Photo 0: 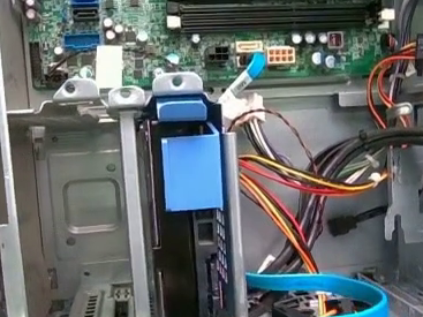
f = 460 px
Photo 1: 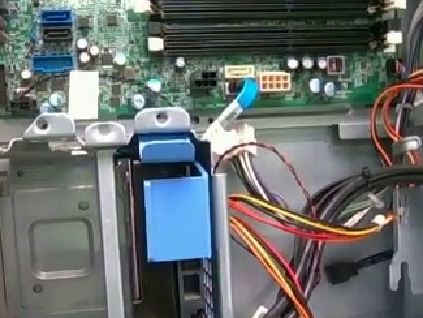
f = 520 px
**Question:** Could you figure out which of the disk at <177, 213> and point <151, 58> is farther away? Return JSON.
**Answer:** {"value": "point <151, 58>"}

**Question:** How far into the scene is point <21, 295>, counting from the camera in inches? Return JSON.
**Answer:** {"value_in": 11.8}

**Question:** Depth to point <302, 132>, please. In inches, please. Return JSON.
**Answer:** {"value_in": 13.2}

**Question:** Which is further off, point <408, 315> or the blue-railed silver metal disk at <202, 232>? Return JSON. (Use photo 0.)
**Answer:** {"value": "point <408, 315>"}

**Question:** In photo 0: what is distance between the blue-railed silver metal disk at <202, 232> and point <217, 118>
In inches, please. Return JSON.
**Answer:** {"value_in": 1.7}

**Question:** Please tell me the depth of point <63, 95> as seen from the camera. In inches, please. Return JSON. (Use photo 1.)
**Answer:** {"value_in": 11.5}

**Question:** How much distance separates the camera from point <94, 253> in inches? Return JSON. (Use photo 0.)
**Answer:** {"value_in": 12.2}

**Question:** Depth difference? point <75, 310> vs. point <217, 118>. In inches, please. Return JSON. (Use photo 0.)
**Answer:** {"value_in": 3.7}

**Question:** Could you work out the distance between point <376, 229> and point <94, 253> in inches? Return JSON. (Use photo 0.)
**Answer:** {"value_in": 8.2}

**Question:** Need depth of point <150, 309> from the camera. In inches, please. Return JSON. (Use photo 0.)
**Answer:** {"value_in": 6.6}

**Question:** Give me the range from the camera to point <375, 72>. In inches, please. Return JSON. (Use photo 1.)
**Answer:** {"value_in": 13.1}

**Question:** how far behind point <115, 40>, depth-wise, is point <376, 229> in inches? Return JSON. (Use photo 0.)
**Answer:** {"value_in": 2.2}

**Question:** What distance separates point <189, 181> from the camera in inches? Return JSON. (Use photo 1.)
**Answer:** {"value_in": 6.5}

